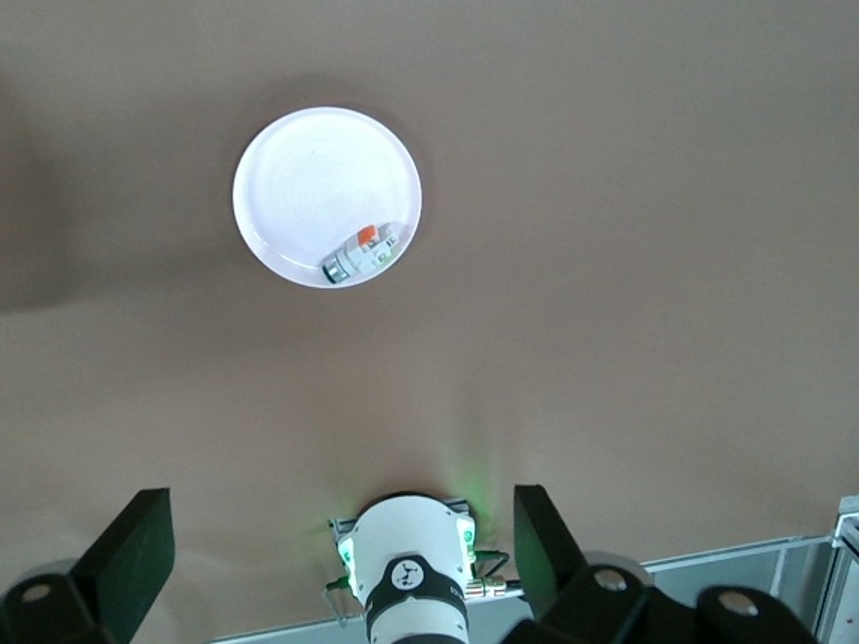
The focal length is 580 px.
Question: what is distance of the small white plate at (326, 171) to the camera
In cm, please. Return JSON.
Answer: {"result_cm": 57.2}

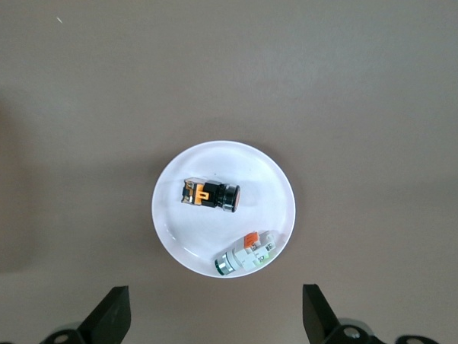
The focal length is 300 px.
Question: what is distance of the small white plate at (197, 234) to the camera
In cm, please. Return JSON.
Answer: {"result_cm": 40.1}

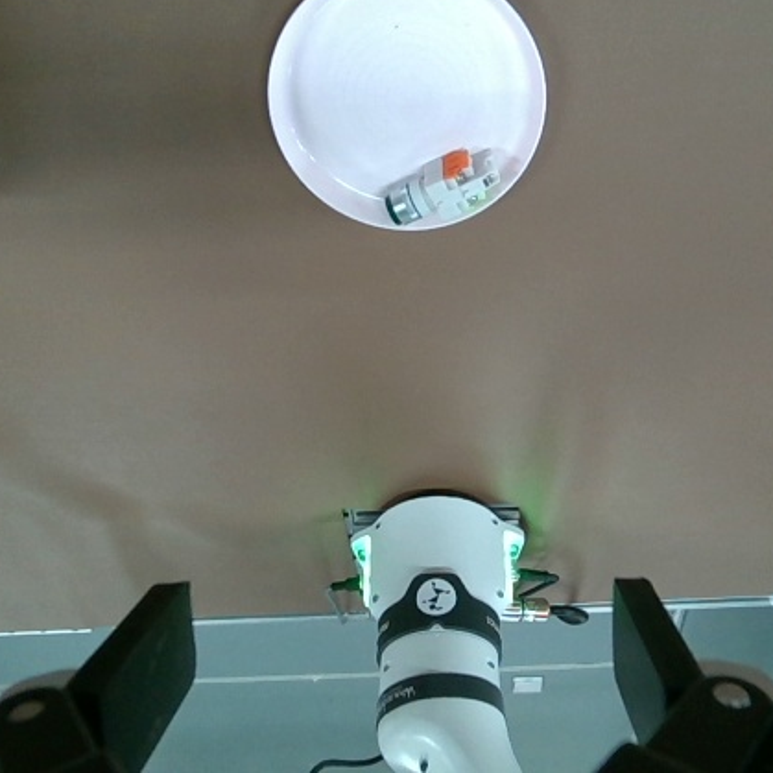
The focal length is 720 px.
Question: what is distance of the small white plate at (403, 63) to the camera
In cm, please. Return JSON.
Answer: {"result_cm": 46.9}

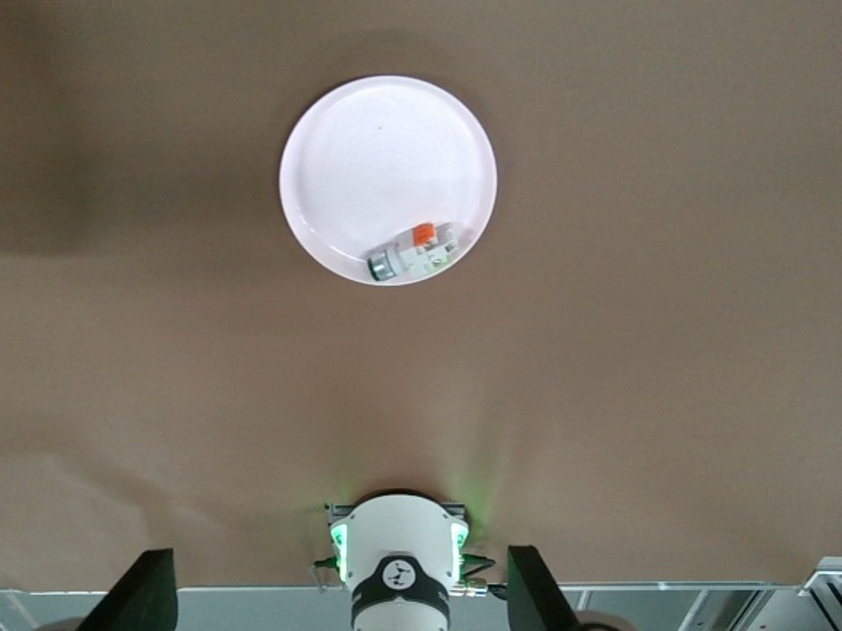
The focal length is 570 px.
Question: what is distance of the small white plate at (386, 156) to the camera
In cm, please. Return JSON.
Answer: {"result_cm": 47.7}

